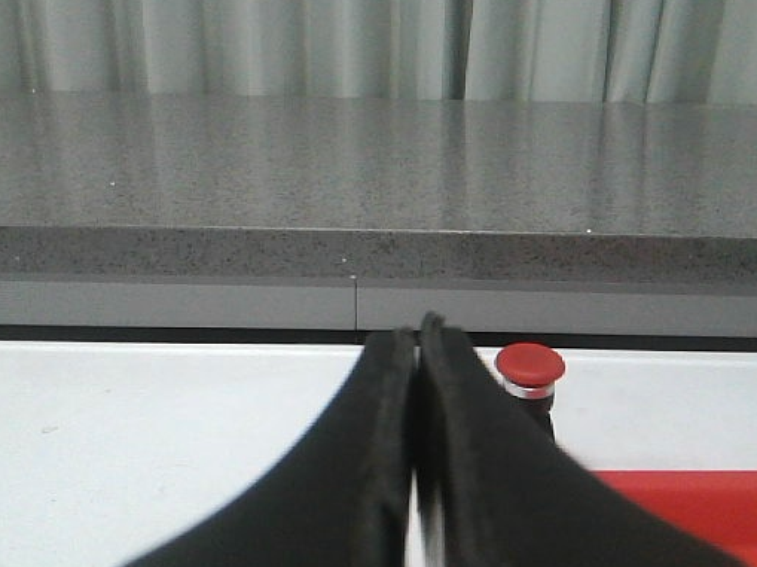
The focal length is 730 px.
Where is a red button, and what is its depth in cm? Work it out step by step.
Pixel: (527, 363)
Opposite edges: (495, 364), (564, 364)
Size in pixels = 564 − 495 = 69 px
Actual size ≈ 3.7 cm
Distance from the camera = focal length × actual size ÷ size in pixels = 730 × 3.7 ÷ 69 = 39.1 cm
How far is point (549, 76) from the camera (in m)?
1.036
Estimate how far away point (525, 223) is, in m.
0.564
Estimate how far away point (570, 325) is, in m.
0.582
